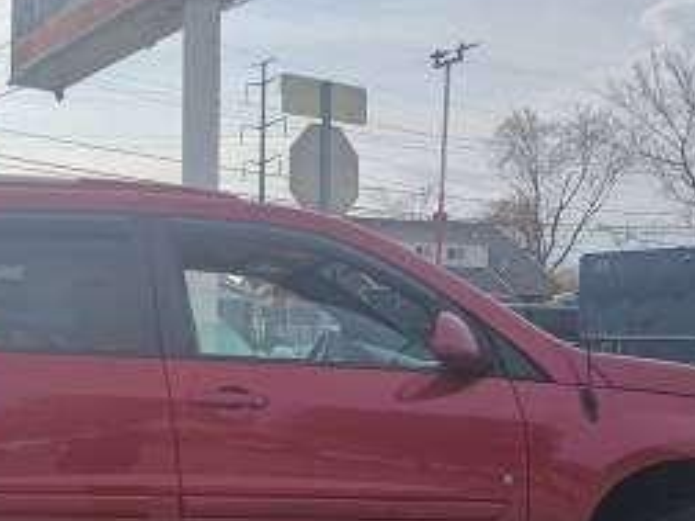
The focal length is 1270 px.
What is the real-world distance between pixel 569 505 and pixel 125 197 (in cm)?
178

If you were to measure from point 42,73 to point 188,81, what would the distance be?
213 inches

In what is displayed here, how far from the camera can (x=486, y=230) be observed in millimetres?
74196

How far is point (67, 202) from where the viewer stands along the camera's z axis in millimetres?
4185

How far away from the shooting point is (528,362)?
4.33m

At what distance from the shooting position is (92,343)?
400cm

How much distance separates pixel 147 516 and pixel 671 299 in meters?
17.4

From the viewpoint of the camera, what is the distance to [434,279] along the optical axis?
4.40 m

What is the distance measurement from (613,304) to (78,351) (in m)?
18.1

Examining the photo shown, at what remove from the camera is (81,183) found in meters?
4.28

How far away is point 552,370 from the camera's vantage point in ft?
14.2

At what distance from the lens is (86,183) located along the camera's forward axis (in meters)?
4.29

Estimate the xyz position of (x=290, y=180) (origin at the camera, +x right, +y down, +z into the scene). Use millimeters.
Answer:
(-400, -548, 8940)

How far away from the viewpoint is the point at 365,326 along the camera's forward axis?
4.30m

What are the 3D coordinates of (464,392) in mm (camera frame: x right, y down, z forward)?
(378, 435, 4223)

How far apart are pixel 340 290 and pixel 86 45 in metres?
12.3

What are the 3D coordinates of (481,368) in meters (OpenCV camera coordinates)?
(0.43, 0.35, 4.23)
